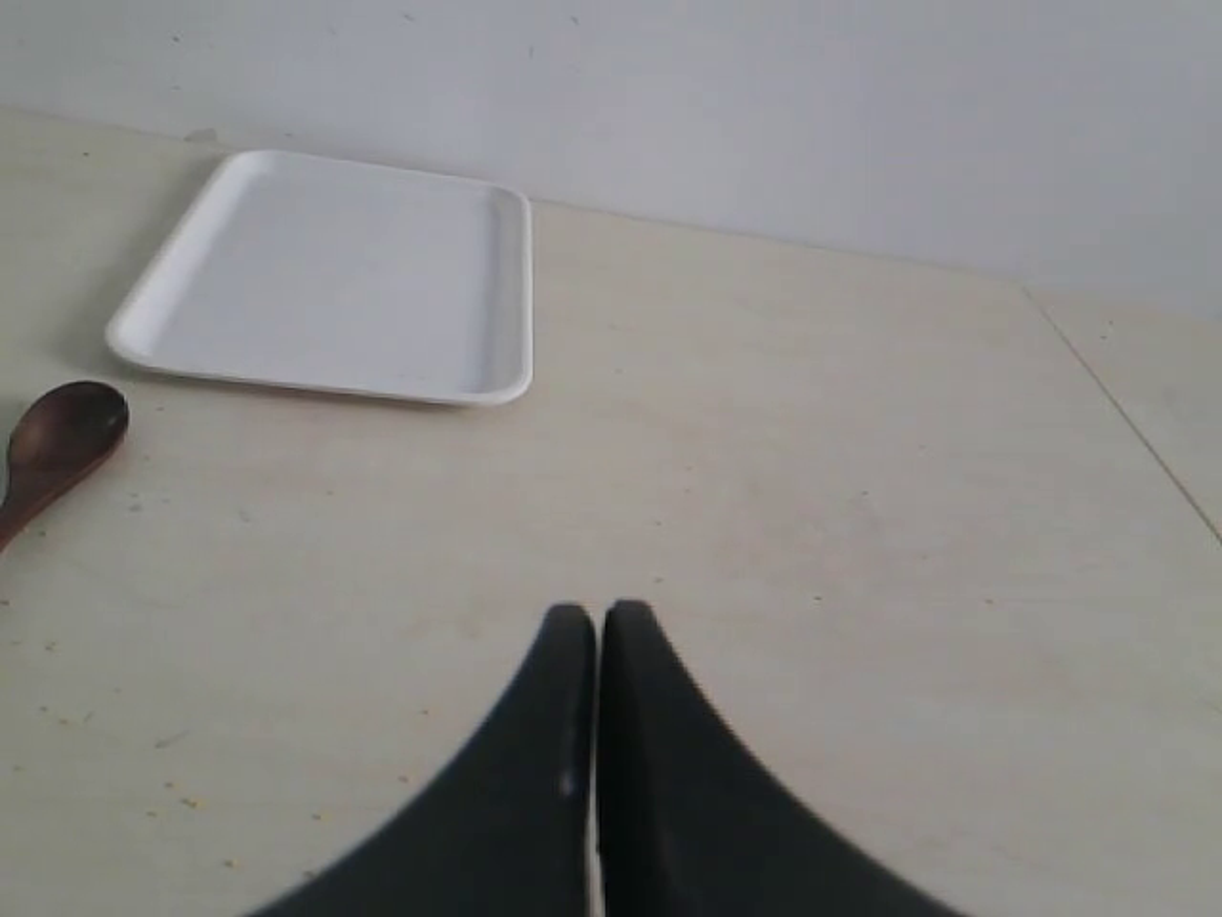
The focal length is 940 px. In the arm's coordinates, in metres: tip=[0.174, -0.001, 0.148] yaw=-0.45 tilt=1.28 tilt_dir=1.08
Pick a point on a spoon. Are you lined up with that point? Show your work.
Spoon: at (69, 430)
Going straight down, the gripper lands: below the picture
Offset right in the picture ≈ -0.188 m
Offset up in the picture ≈ 0.220 m
Picture right, in the arm's axes = (cos(yaw), sin(yaw)) = (cos(-0.45), sin(-0.45)) = (0.900, -0.435)
Picture up, in the arm's axes = (-sin(yaw), cos(yaw)) = (0.435, 0.900)
Move = offset right × picture right + offset up × picture up = -0.188 × (0.900, -0.435) + 0.220 × (0.435, 0.900) = (-0.074, 0.280) m
Goal = tip + move = (0.174, -0.001) + (-0.074, 0.280) = (0.100, 0.279) m
Length of the move = √((-0.074)² + 0.280²) = 0.290 m
Lined up (within 0.02 m)? 0.290 ≥ 0.02, so no
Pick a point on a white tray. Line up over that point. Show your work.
White tray: at (325, 276)
Going straight down, the gripper lands: below the picture
Offset right in the picture ≈ -0.130 m
Offset up in the picture ≈ 0.393 m
Picture right, in the arm's axes = (cos(yaw), sin(yaw)) = (cos(-0.45), sin(-0.45)) = (0.900, -0.435)
Picture up, in the arm's axes = (-sin(yaw), cos(yaw)) = (0.435, 0.900)
Move = offset right × picture right + offset up × picture up = -0.130 × (0.900, -0.435) + 0.393 × (0.435, 0.900) = (0.054, 0.410) m
Goal = tip + move = (0.174, -0.001) + (0.054, 0.410) = (0.228, 0.409) m
Length of the move = √(0.054² + 0.410²) = 0.414 m
Already lined up (within 0.02 m)? 0.414 ≥ 0.02, so no
